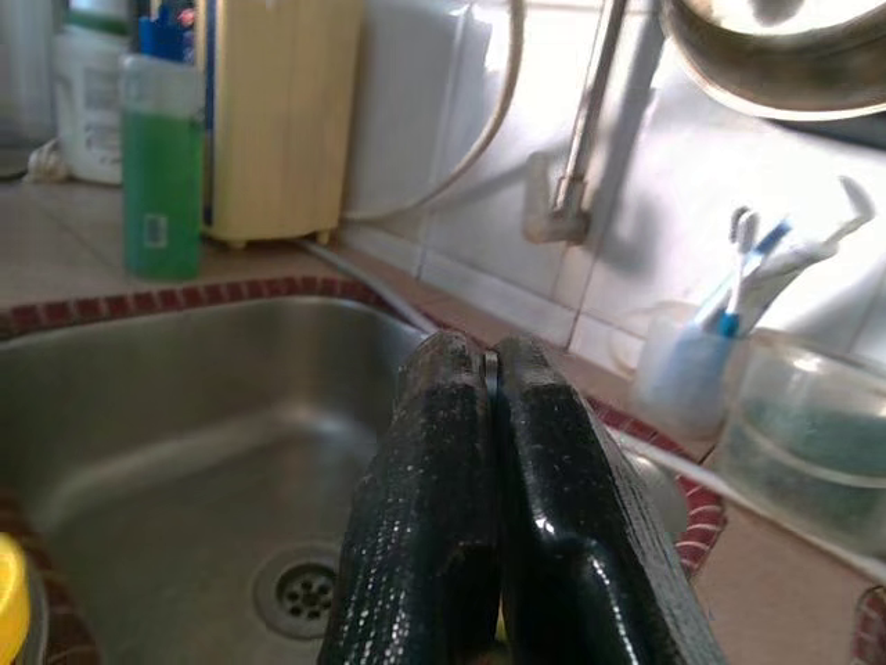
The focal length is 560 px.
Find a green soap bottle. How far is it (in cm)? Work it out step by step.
Pixel: (164, 97)
Endpoints: (163, 60), (163, 279)
Span in pixels = 279 - 60 = 219 px
Physical span ≈ 17.0 cm
Distance = focal length · physical span / span in pixels = 560 · 17.0 / 219 = 43.5 cm
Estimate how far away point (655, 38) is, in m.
0.42
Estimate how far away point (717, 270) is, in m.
0.42
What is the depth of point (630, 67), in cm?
43.2
